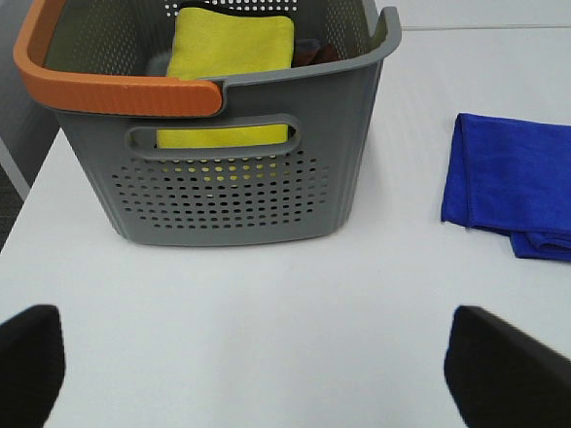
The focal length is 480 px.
[INFO] TCP correction for the orange handle near (114, 91): left by 8.0 cm; up by 3.9 cm
[INFO] fingertip offset to the yellow cloth near (231, 59): left by 2.2 cm; up by 4.3 cm; forward by 42.3 cm
[INFO] gripper advance to level with the orange handle near (114, 91): 18.5 cm
